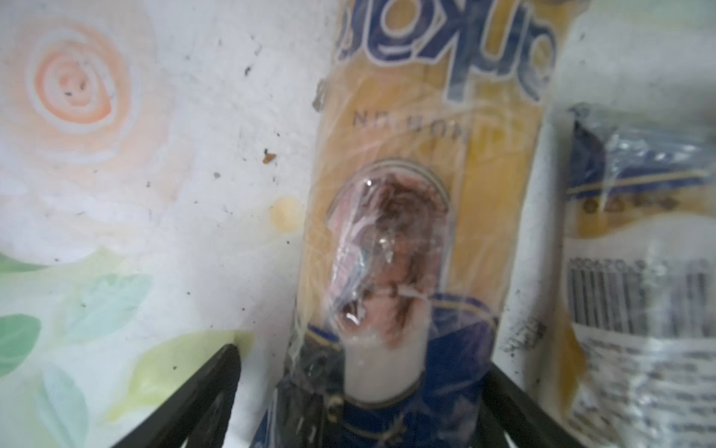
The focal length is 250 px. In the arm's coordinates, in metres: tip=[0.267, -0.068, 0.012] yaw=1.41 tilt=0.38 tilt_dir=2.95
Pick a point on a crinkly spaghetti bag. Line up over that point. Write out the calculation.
Crinkly spaghetti bag: at (438, 80)
Where the gripper would land: (346, 354)
Error right in the picture ~ 0.021 m
Error up in the picture ~ 0.082 m
Picture right, in the arm's axes = (cos(yaw), sin(yaw)) = (cos(1.41), sin(1.41)) = (0.160, 0.987)
Picture up, in the arm's axes = (-sin(yaw), cos(yaw)) = (-0.987, 0.160)
Move = error right * picture right + error up * picture up = 0.021 * (0.160, 0.987) + 0.082 * (-0.987, 0.160) = (-0.078, 0.034) m
Goal = tip + move = (0.267, -0.068) + (-0.078, 0.034) = (0.189, -0.034) m
Length of the move = sqrt((-0.078)**2 + 0.034**2) = 0.085 m
Lined up before the move (within 0.02 m)? 0.085 >= 0.02, so no
